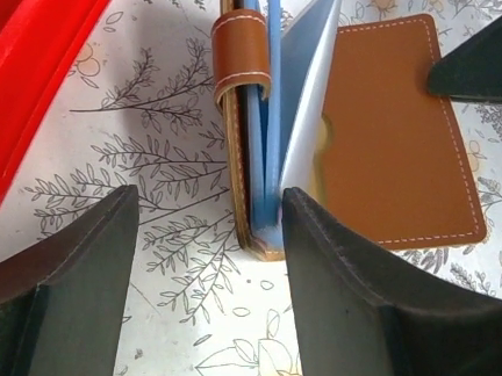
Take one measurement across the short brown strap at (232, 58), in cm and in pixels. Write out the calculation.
Actual size ≈ 1.6 cm
Opposite edges: (212, 60), (268, 57)
Size in the image = √((268 − 212)² + (60 − 57)²) = 56 px
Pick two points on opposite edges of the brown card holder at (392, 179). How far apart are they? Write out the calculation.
Actual size ≈ 9.8 cm
Opposite edges: (352, 27), (408, 248)
Size in the image = √((408 − 352)² + (248 − 27)²) = 228 px
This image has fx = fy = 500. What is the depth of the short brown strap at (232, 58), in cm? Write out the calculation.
Depth = focal length × actual size / size in the image = 500 × 1.6 / 56 = 14.3 cm
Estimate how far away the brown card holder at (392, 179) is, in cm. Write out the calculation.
Depth = focal length × actual size / size in the image = 500 × 9.8 / 228 = 21.5 cm
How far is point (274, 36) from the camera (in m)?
0.160
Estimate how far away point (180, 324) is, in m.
0.179
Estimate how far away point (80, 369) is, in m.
0.086
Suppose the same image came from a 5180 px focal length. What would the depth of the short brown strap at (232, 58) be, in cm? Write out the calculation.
Depth = focal length × actual size / size in the image = 5180 × 1.6 / 56 = 148.0 cm
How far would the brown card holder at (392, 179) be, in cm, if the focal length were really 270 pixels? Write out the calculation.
Depth = focal length × actual size / size in the image = 270 × 9.8 / 228 = 11.6 cm
